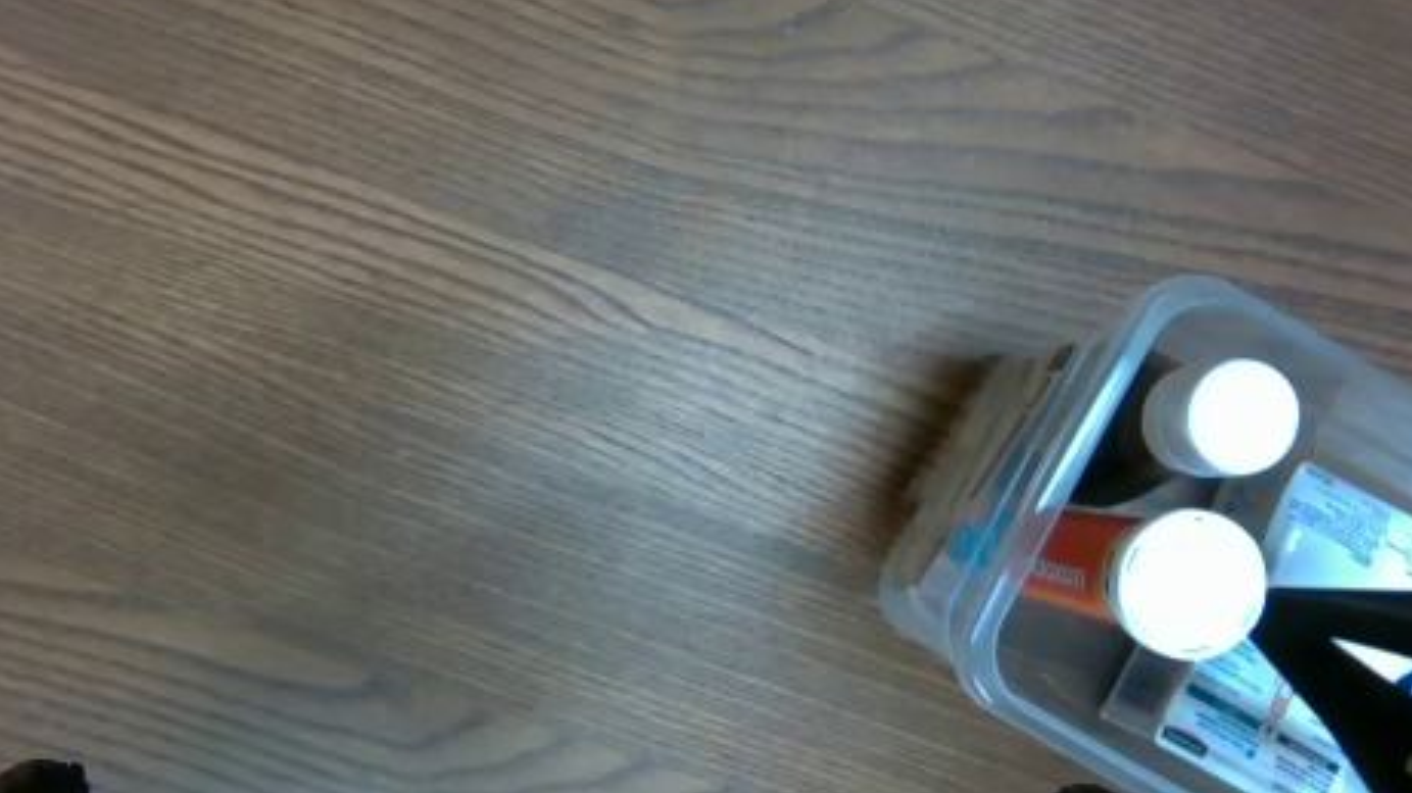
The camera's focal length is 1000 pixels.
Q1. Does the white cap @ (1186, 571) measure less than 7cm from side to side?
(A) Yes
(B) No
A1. A

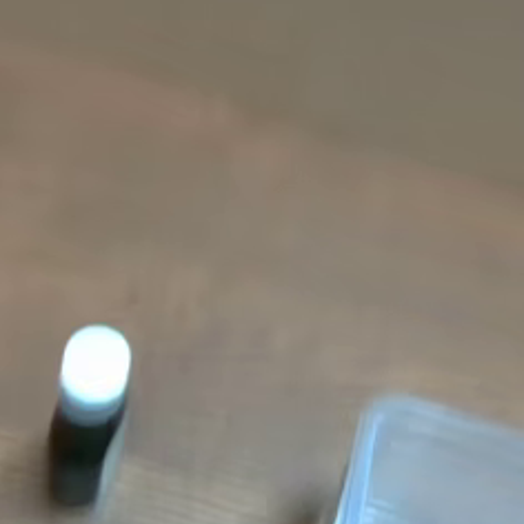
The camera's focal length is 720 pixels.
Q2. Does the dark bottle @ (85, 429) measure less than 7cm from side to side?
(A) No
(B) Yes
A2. B

